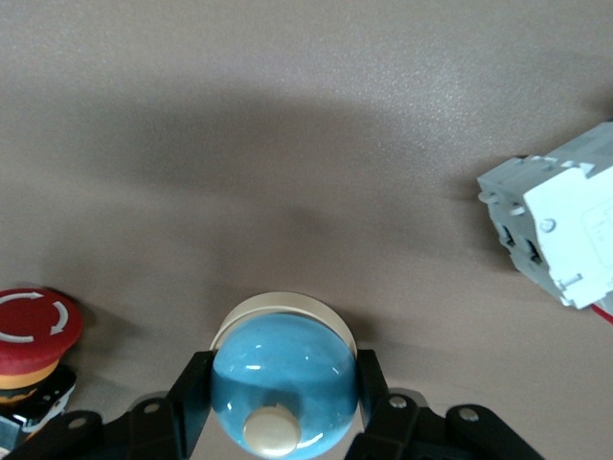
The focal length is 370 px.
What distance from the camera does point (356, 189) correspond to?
0.140 m

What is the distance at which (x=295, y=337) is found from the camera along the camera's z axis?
134 millimetres

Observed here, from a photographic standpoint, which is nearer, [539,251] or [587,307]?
[539,251]

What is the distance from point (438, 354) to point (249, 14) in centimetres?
15.0

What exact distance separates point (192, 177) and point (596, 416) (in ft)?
0.658

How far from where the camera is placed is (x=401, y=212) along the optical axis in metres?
0.141

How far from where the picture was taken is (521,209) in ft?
0.358

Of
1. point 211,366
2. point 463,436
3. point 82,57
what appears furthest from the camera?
point 211,366

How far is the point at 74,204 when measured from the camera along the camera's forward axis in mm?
146

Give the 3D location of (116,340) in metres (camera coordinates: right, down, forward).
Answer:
(-0.085, 0.048, 0.163)

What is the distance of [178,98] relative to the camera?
133 mm

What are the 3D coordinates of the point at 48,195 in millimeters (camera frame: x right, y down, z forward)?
(-103, -14, 145)

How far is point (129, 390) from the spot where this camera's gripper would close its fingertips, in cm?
7.3

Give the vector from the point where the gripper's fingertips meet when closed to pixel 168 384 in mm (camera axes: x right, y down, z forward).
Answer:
(-53, 10, 4)

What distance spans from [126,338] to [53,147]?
8.4cm

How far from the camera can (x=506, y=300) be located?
0.490ft

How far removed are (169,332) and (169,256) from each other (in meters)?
0.035

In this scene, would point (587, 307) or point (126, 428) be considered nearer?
point (126, 428)

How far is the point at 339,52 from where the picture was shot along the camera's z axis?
0.416ft

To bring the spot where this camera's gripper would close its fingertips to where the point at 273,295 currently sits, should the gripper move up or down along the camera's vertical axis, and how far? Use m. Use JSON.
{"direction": "up", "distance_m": 0.034}

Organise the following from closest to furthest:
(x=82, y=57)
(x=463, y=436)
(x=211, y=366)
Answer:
(x=463, y=436), (x=82, y=57), (x=211, y=366)

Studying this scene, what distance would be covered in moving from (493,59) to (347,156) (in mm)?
59

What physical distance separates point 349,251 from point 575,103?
0.312 ft

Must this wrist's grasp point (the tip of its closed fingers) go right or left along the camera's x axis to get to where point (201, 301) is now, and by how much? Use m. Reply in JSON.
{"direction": "left", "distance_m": 0.034}

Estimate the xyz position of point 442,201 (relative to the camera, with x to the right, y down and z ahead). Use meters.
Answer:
(0.051, -0.011, 0.140)

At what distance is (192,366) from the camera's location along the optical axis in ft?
0.462

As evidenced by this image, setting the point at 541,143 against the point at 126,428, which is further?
the point at 541,143
